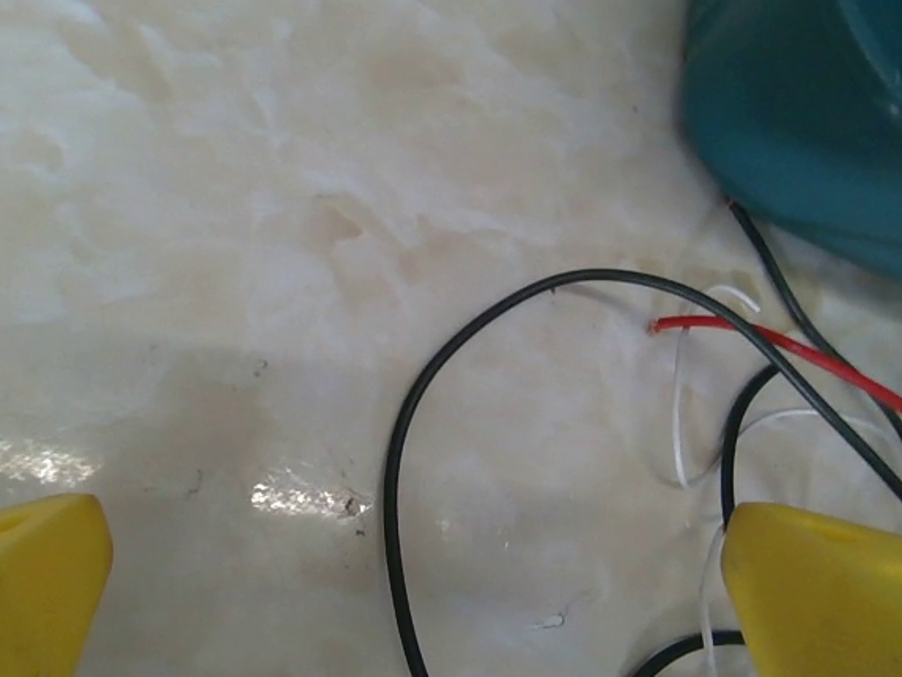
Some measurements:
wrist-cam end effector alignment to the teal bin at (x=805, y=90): Right by 0.097 m, up by 0.053 m.
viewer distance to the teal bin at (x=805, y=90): 0.153 m.
